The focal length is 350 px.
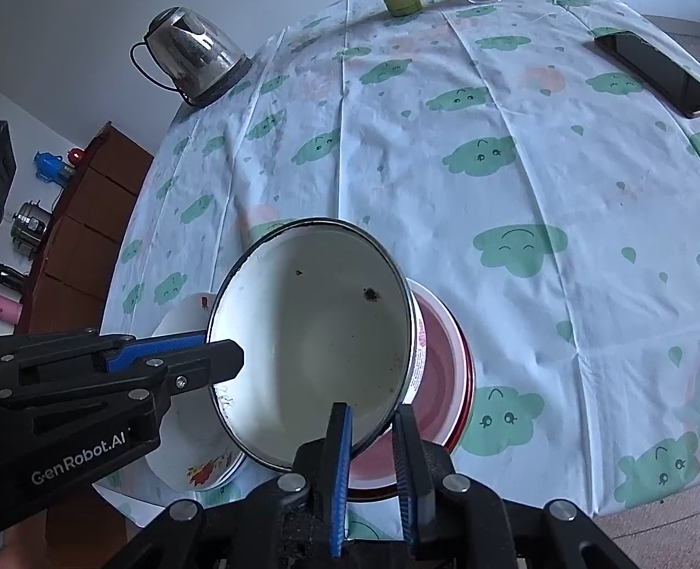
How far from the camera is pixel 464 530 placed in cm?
5.7

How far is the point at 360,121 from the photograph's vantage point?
37.0cm

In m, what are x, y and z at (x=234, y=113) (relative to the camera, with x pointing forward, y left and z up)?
(0.551, 0.206, 0.306)

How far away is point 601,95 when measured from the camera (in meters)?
0.24

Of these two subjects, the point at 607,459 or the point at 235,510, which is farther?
the point at 607,459

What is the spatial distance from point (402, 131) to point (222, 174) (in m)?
0.27

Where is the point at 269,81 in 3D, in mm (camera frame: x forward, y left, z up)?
(549, 146, 369)

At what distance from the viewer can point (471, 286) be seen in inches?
9.28

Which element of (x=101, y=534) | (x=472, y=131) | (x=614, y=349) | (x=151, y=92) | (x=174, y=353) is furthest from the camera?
(x=151, y=92)

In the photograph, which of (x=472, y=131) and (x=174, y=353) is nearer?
(x=174, y=353)

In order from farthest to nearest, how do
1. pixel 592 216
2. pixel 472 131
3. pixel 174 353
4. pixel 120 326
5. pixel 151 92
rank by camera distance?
pixel 151 92 > pixel 120 326 > pixel 472 131 > pixel 592 216 > pixel 174 353

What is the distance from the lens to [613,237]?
0.20 meters

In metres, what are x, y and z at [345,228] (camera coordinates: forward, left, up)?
(0.150, 0.002, 0.024)

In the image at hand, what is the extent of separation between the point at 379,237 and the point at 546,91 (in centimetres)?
23.3

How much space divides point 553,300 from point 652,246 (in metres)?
0.09

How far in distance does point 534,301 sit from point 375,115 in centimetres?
26.8

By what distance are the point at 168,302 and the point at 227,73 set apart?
20.40 inches

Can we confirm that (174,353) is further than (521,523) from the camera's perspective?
Yes

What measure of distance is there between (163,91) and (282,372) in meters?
2.46

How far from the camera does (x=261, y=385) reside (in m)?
0.17

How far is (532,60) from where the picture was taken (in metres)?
0.30

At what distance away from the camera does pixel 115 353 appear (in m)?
0.13

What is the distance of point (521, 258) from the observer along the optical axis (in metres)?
0.23
